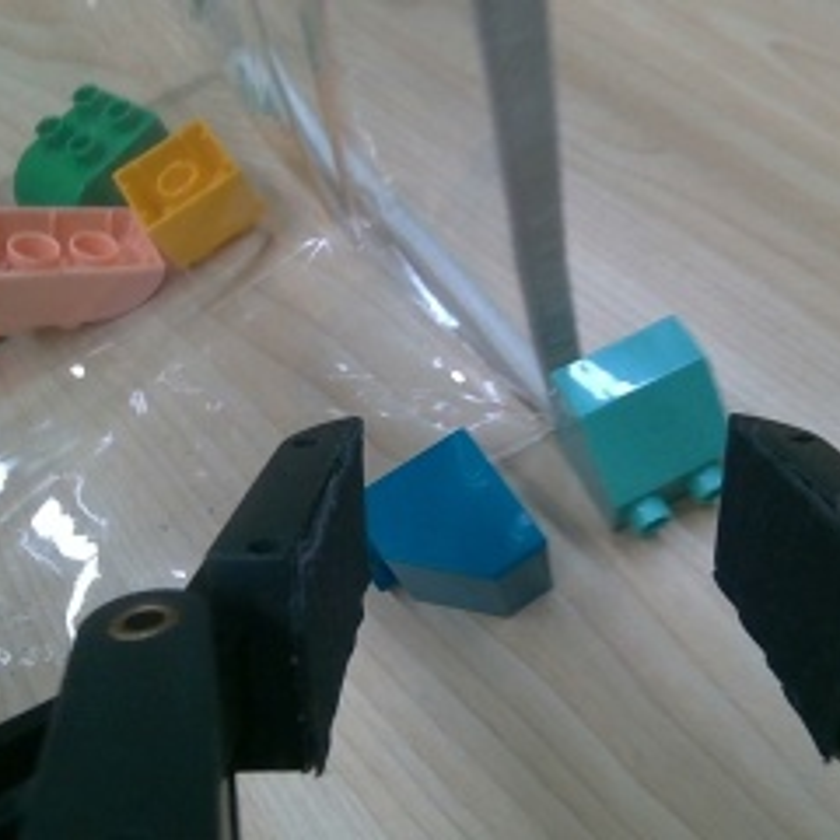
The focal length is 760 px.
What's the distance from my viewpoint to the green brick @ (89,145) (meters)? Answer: Somewhere near 0.234 m.
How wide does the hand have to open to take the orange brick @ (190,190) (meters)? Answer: 0.031 m wide.
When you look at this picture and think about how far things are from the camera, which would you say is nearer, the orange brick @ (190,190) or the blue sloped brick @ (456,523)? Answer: The blue sloped brick, it seems.
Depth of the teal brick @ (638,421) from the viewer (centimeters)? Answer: About 16.2 cm.
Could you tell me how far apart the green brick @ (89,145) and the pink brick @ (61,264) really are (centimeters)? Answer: Estimated: 4.6 cm.
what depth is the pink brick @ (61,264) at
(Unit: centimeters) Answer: 21.5 cm from the camera.
